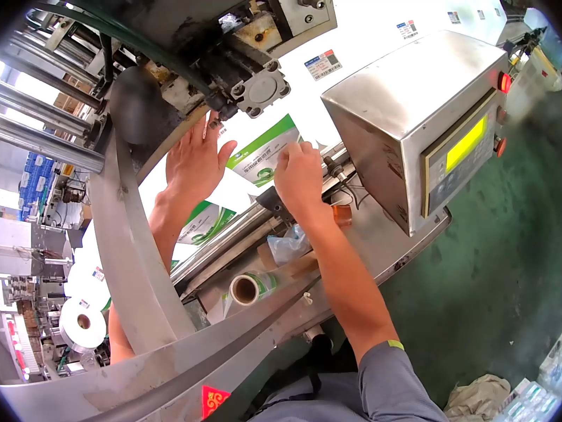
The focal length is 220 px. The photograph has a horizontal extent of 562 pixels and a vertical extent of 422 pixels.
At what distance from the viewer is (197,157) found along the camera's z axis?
0.32 m

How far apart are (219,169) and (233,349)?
0.937ft

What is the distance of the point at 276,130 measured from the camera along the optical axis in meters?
0.38

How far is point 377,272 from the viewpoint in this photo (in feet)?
2.30

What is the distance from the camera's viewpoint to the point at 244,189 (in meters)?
0.65

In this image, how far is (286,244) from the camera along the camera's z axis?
65.8 centimetres

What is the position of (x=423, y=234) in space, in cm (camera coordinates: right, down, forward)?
(49.0, 7.3, 62.0)

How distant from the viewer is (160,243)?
27.4 centimetres

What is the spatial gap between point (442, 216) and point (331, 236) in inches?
22.36

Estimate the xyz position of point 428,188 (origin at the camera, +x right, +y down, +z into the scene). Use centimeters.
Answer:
(15.3, -2.6, 18.6)

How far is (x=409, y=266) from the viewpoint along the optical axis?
3.634ft

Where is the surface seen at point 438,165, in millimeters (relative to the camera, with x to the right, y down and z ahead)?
(153, -47, 167)

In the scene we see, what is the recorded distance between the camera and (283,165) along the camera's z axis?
14.84 inches

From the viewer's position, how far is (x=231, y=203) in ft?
1.79
